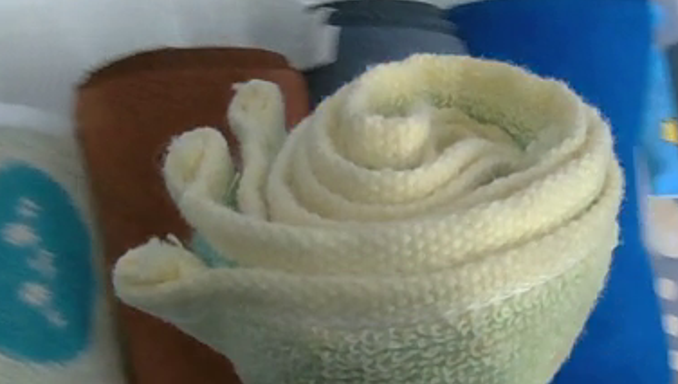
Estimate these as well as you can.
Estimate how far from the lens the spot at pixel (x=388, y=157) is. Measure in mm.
94 mm

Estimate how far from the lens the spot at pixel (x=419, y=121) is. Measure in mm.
96 mm

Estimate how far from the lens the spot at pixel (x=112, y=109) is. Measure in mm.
217 mm

